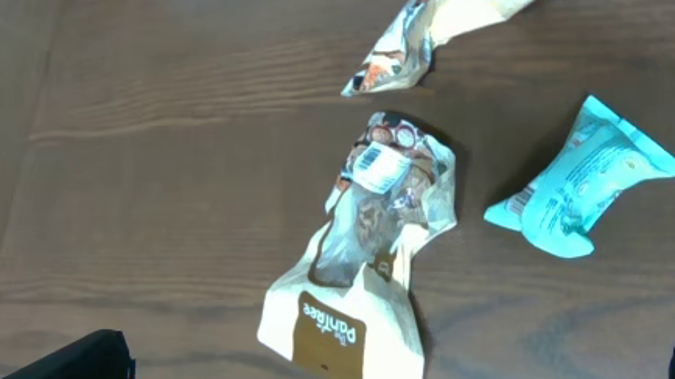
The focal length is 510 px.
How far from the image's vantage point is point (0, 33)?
62.4cm

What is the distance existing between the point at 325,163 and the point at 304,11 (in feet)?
0.587

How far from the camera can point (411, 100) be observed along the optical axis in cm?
45.7

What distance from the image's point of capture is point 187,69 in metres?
0.576

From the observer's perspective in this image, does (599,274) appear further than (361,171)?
No

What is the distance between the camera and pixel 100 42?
0.649m

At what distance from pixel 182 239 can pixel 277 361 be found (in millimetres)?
159

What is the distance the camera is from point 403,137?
415mm

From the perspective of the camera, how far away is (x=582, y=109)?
1.244 ft

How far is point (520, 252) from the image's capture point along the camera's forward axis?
1.256 feet

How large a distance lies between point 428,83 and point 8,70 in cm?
51.1

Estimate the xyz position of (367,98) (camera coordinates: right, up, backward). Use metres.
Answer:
(0.029, 0.086, -0.475)

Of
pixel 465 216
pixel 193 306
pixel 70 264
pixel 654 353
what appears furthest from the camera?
pixel 70 264

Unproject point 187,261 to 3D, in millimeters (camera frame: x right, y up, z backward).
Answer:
(-144, -70, -500)

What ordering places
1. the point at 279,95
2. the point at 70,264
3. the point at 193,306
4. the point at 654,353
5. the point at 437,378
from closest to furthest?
the point at 654,353 → the point at 437,378 → the point at 193,306 → the point at 279,95 → the point at 70,264

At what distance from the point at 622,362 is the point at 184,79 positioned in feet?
1.637

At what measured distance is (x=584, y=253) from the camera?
0.344 metres

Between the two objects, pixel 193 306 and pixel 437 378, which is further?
pixel 193 306

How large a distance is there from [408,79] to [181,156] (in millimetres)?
256

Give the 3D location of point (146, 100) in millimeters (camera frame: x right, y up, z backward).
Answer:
(-215, 102, -586)

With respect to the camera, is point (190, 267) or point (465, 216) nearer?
point (465, 216)

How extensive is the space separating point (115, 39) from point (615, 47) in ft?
1.840

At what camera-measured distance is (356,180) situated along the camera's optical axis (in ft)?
1.369
